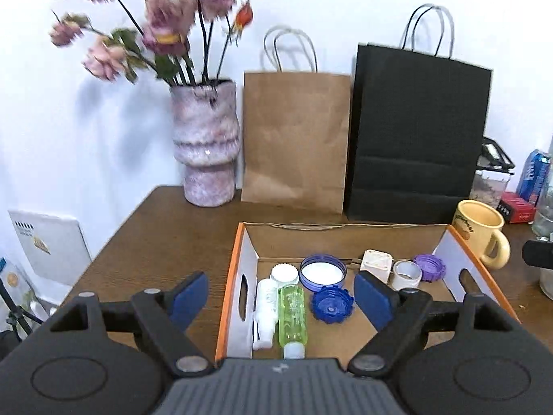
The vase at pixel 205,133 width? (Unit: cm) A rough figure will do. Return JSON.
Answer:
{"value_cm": 12}
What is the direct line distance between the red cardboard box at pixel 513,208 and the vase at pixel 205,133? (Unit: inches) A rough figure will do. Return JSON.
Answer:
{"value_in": 27}
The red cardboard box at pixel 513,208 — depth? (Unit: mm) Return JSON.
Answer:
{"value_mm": 548}
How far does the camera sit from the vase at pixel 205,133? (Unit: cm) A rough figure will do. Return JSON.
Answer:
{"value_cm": 51}
